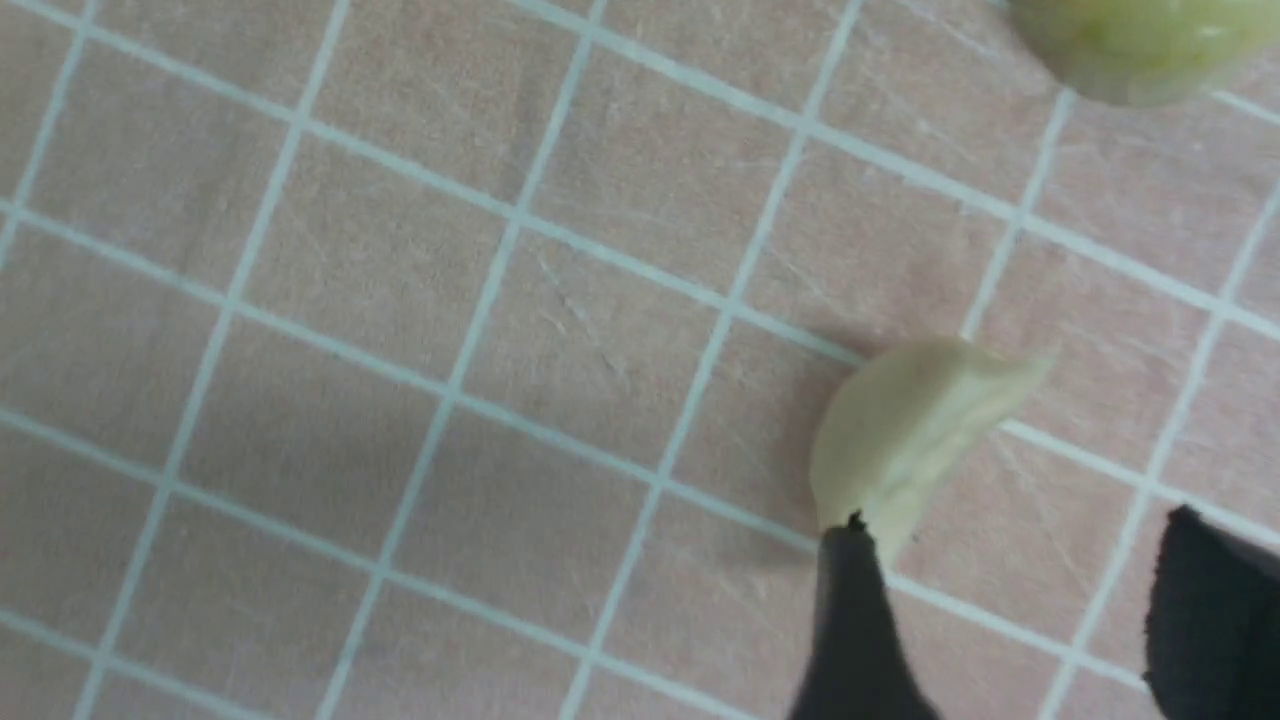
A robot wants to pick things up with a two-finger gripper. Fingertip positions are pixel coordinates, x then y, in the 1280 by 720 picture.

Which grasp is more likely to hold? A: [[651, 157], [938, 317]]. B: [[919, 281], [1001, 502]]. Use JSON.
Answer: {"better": "B", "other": "finger_hits_object"}

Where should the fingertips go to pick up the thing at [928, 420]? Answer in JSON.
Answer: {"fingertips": [[785, 366], [1004, 488]]}

